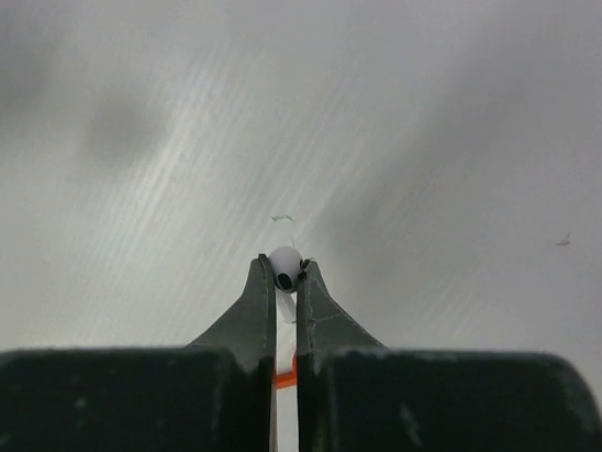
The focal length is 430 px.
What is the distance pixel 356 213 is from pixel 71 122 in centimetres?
14.5

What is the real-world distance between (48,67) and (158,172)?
7.1cm

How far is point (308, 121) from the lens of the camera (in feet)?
0.648

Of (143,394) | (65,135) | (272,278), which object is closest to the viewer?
(143,394)

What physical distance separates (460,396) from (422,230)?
7.00 inches

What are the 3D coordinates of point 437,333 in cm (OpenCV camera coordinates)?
(6.8, 5.4, 21.5)

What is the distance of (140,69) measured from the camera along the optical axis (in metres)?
0.198

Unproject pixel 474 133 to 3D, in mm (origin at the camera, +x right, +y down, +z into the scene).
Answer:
(78, -42, 194)

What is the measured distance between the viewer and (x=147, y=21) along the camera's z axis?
19.3 cm

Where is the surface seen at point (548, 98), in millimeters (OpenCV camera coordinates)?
(110, -56, 189)

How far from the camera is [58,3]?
0.194 metres

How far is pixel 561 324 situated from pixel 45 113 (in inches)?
10.71

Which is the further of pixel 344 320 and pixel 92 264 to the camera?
pixel 92 264

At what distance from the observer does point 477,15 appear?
18.4 centimetres

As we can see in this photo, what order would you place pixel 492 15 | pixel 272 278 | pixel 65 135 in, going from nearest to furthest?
1. pixel 272 278
2. pixel 492 15
3. pixel 65 135

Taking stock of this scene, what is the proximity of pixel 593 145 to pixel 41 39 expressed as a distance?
10.20 inches

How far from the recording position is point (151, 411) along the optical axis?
0.032 metres

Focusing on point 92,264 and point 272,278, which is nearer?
point 272,278

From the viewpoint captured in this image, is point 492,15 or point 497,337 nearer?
point 492,15

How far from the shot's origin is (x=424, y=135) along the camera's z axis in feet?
0.641

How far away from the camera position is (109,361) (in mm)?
34

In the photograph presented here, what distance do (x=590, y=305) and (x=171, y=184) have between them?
0.691 ft

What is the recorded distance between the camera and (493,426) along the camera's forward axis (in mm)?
32
